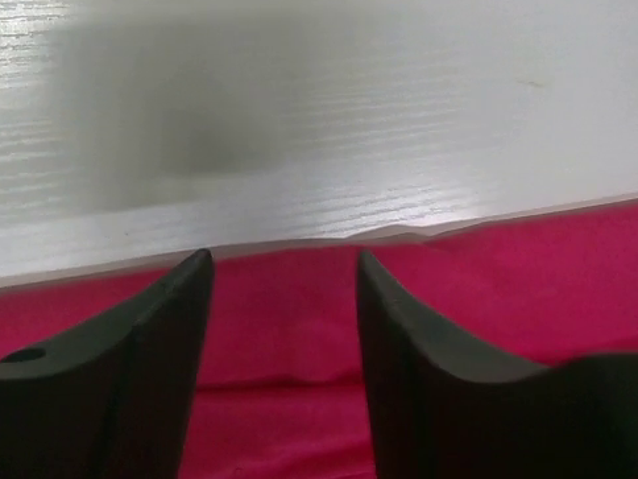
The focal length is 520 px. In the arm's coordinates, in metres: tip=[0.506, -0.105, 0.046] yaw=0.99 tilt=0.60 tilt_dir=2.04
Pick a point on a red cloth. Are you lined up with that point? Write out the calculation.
Red cloth: at (620, 276)
Where the gripper would land if lowered straight down: (254, 215)
Gap right in the picture ≈ 0.176 m
Gap up in the picture ≈ -0.053 m
Picture right, in the arm's axes = (cos(yaw), sin(yaw)) = (cos(0.99), sin(0.99)) = (0.549, 0.836)
Picture up, in the arm's axes = (-sin(yaw), cos(yaw)) = (-0.836, 0.549)
Move = gap right · picture right + gap up · picture up = 0.176 · (0.549, 0.836) + (-0.053) · (-0.836, 0.549) = (0.141, 0.118) m
Target = tip + move = (0.506, -0.105) + (0.141, 0.118) = (0.647, 0.013) m
Distance to move = √(0.141² + 0.118²) = 0.184 m
Lined up (within 0.02 m)? 0.184 ≥ 0.02, so no
